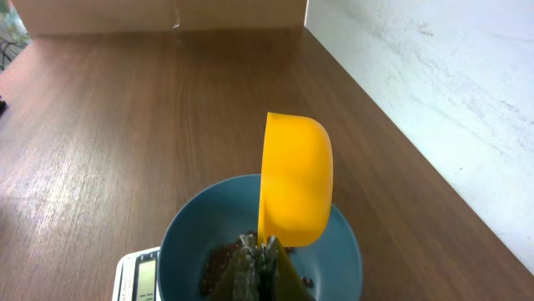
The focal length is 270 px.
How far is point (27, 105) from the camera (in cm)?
52.4
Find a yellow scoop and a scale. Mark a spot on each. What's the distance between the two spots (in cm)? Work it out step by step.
Yellow scoop: pixel (297, 170), depth ≈ 11.0 cm
Scale: pixel (136, 283), depth ≈ 28.3 cm
Offset across the image ≈ 19.9 cm
Depth offset = 28.3 - 11.0 = 17.3 cm
Total distance = sqrt(offset across the image^2 + depth offset^2) = sqrt(19.9^2 + 17.3^2) = 26.4 cm
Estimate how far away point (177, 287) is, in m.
0.23
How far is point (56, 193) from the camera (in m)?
0.38
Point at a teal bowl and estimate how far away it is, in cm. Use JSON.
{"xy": [218, 216], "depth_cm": 28.9}
